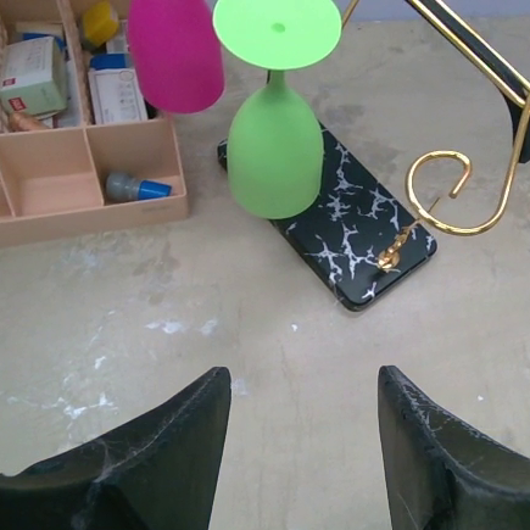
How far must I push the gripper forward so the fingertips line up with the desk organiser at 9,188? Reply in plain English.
Ignoring sideways offset, the desk organiser at 9,188 is ahead of the fingertips along the approach axis by 29.8cm.
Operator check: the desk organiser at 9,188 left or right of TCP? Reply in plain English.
Aligning the TCP with the desk organiser at 9,188 requires a shift to the left.
